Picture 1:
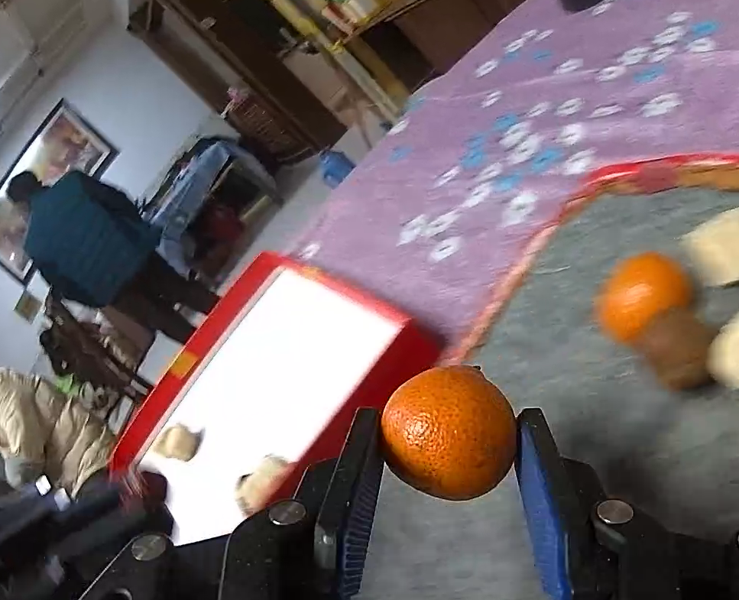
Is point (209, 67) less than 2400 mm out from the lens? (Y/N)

N

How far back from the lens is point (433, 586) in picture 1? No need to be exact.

Approx. 149 mm

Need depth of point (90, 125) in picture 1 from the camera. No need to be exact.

Approx. 4033 mm

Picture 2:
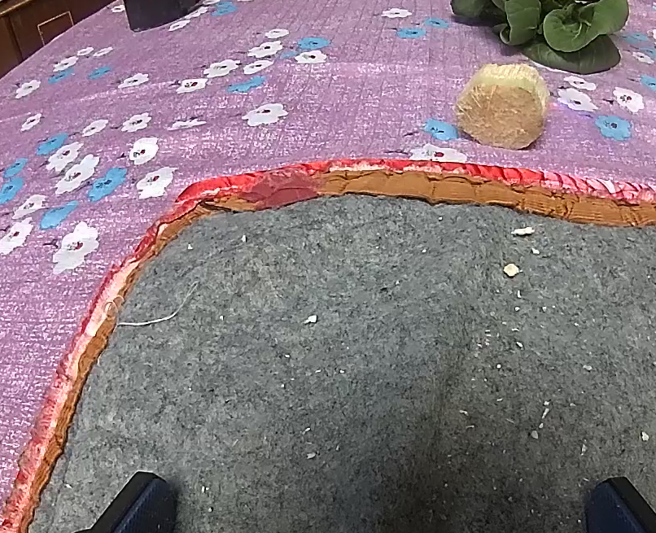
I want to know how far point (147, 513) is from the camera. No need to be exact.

Approx. 93 mm

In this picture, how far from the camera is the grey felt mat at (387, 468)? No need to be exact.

Approx. 110 mm

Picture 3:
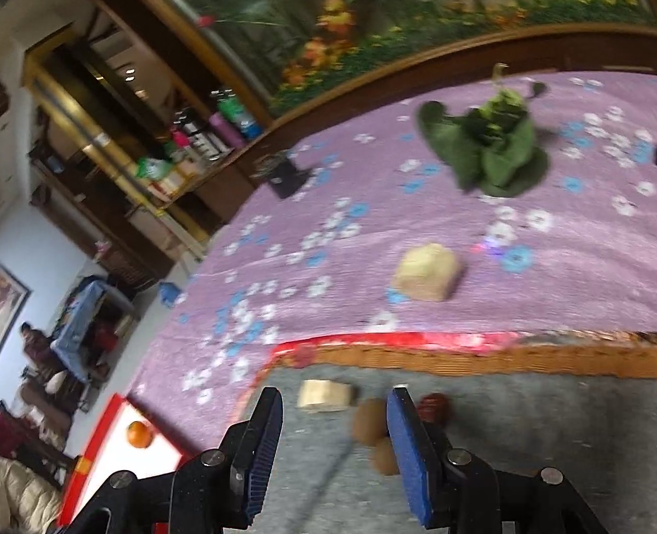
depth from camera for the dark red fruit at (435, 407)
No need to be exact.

Approx. 141 mm

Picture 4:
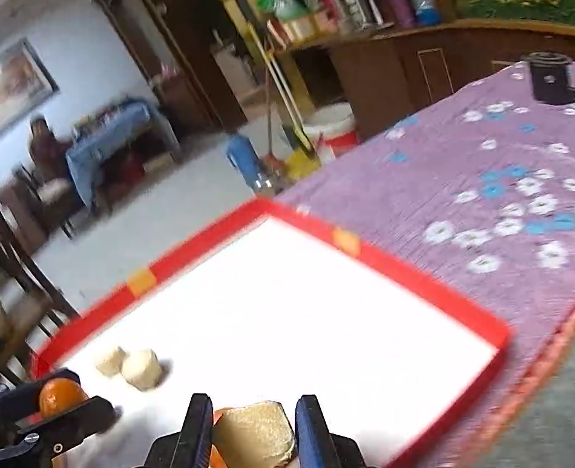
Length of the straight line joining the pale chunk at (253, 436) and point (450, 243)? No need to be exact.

Approx. 207 mm

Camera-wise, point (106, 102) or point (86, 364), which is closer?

Point (86, 364)

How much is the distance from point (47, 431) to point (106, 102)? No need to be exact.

Approx. 4923 mm

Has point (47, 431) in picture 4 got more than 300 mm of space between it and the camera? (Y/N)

N

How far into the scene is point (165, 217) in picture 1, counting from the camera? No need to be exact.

Approx. 3379 mm

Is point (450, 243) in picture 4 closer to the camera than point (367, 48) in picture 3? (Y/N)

Y

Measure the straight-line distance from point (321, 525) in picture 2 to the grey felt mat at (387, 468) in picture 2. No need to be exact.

Approx. 21 mm

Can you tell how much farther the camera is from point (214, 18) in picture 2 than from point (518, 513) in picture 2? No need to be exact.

Approx. 292 mm

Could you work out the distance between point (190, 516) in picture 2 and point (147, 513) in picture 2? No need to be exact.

Approx. 15 mm

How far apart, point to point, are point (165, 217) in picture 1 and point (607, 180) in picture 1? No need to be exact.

Approx. 3650 mm

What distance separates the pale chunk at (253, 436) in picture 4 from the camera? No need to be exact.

Approx. 109 mm

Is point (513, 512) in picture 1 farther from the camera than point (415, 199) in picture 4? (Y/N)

N

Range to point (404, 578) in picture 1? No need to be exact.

Approx. 159 mm

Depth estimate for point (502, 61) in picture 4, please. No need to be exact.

Approx. 1112 mm

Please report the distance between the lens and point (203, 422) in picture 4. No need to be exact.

Approx. 93 mm

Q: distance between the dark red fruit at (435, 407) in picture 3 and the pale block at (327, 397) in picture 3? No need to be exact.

Approx. 62 mm

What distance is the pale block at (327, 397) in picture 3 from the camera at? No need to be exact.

Approx. 169 mm

